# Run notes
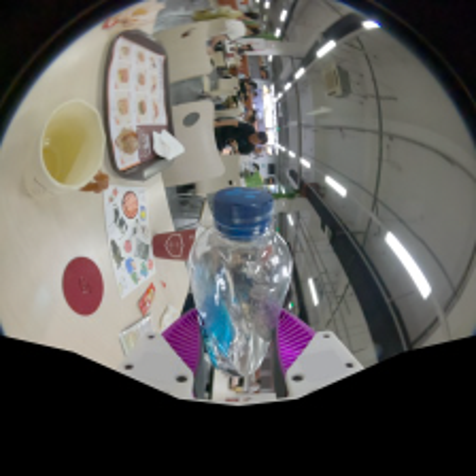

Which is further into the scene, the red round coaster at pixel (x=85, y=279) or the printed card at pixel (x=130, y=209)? printed card
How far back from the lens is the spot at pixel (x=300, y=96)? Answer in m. 5.02
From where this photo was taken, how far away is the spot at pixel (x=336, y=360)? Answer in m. 0.06
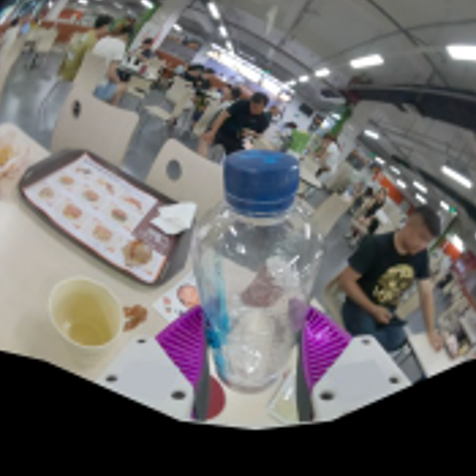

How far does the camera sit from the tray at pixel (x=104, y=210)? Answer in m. 0.46
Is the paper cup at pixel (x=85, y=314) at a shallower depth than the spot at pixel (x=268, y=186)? No
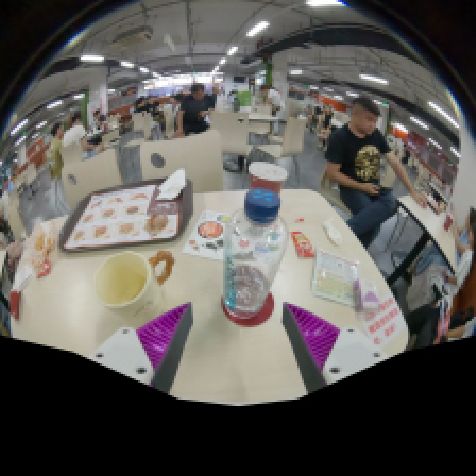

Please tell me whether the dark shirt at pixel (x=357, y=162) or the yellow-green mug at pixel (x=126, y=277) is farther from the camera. dark shirt
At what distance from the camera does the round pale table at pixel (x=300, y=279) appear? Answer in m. 0.35
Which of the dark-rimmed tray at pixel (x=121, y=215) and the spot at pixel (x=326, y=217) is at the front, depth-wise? dark-rimmed tray at pixel (x=121, y=215)
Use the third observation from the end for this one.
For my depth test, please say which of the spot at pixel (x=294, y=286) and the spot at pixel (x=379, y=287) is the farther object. spot at pixel (x=294, y=286)
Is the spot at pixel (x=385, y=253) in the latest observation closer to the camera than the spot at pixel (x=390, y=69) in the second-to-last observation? Yes
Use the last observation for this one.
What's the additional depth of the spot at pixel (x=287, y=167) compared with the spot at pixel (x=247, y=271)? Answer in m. 2.42
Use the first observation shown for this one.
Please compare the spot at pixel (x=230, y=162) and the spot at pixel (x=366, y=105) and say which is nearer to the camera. spot at pixel (x=230, y=162)
